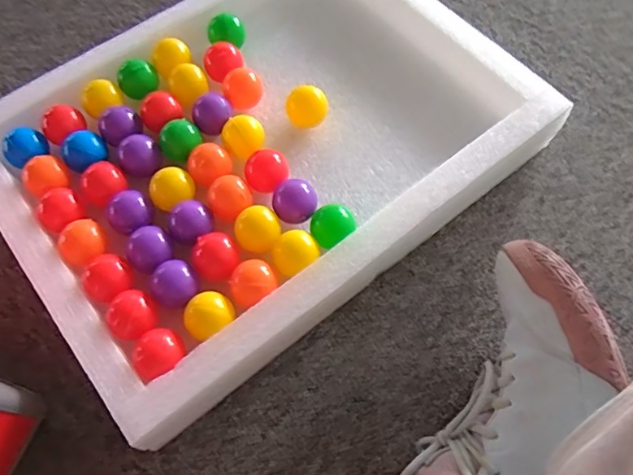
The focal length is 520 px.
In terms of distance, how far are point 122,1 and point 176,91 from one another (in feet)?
0.710

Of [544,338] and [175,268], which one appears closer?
[544,338]

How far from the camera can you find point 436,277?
1.495 feet

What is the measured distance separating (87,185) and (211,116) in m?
0.119

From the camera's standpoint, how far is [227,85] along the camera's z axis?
476 millimetres

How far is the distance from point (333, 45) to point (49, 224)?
1.015 ft

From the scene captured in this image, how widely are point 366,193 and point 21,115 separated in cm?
31.2

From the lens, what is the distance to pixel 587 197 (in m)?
0.484

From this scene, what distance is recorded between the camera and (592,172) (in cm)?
49.5

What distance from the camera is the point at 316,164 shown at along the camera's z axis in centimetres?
46.9

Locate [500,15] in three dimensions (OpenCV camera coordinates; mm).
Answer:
(204, -245, 582)

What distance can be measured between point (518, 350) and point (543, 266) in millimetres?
59

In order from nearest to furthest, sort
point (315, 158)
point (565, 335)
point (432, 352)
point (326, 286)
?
point (565, 335) < point (326, 286) < point (432, 352) < point (315, 158)

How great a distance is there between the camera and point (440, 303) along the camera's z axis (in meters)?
0.446

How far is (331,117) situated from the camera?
19.24 inches

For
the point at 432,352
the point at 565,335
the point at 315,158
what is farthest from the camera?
the point at 315,158

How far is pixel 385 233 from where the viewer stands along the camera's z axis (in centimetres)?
40.5

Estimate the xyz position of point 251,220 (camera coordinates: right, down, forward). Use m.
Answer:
(-0.051, -0.013, 0.415)

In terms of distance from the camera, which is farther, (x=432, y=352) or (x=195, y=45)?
(x=195, y=45)

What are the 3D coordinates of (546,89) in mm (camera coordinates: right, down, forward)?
(201, -129, 458)

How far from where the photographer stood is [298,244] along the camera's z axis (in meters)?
0.405

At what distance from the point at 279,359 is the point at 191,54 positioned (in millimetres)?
296

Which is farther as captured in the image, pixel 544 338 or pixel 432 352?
pixel 432 352
